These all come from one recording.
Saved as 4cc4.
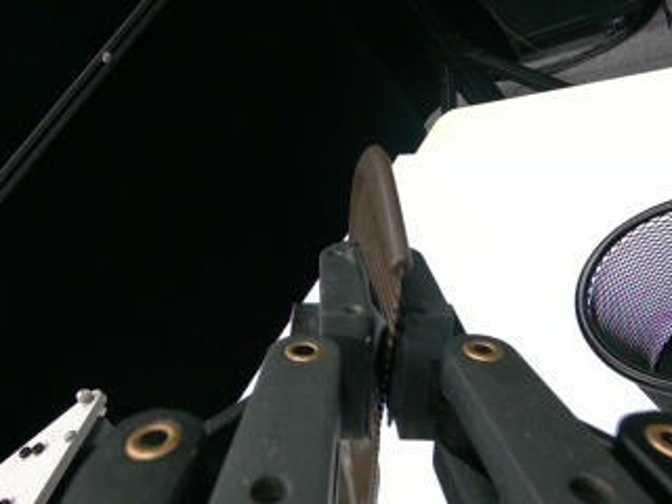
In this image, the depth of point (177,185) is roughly 1155mm.
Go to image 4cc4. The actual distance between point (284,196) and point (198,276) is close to 333mm.
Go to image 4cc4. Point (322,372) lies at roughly 66mm from the camera.
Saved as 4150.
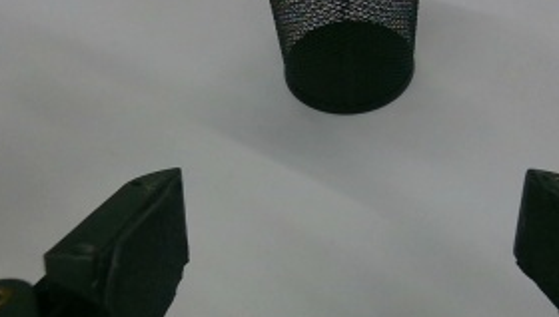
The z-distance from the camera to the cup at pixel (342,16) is 204mm.
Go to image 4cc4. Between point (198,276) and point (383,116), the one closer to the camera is point (198,276).
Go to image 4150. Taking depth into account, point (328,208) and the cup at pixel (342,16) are 95mm apart.
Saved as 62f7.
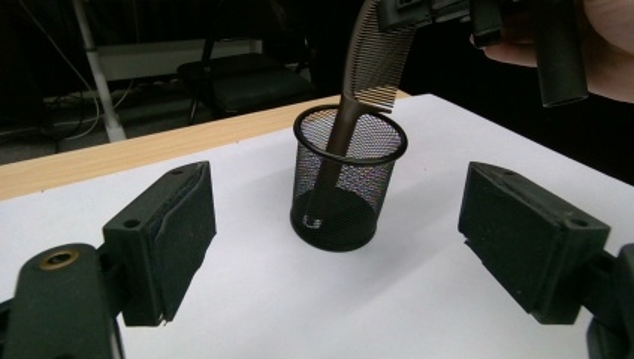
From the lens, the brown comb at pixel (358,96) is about 259mm away.
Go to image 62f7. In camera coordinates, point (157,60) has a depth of 1466mm.
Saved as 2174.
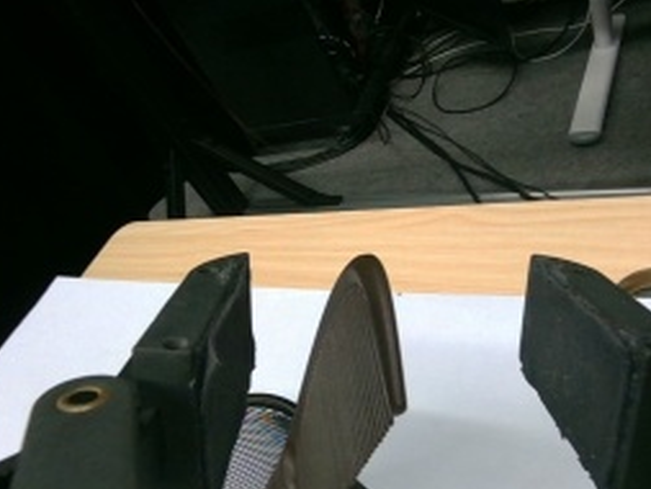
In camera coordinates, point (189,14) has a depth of 1477mm.
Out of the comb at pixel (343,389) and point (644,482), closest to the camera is point (644,482).
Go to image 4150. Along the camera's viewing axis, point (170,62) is 313mm out.
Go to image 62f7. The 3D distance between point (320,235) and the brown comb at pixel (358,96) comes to 120mm.
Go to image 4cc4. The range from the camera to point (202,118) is 1165mm.
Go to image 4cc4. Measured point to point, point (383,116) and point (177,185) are 717mm apart.
